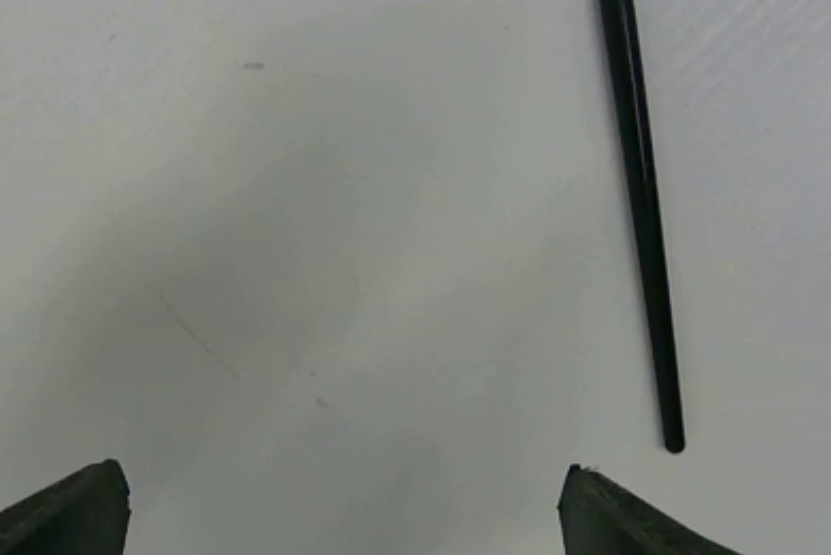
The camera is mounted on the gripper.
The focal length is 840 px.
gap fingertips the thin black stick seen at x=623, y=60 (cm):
11.9
